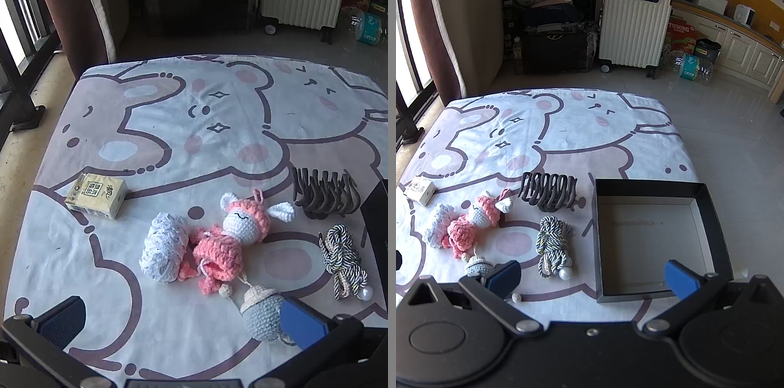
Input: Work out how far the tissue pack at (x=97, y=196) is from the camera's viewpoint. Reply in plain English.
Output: Its depth is about 38.2 cm.
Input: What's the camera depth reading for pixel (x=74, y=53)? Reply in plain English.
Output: It's 61.7 cm away.
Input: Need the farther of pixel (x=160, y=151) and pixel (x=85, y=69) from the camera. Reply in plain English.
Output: Pixel (x=85, y=69) is further away.
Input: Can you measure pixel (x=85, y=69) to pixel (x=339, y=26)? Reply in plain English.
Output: Around 131.8 cm, point to point.
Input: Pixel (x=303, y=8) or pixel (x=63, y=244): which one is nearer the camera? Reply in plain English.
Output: Closer: pixel (x=63, y=244)
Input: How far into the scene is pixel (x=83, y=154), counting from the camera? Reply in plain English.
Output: Roughly 46.9 cm.
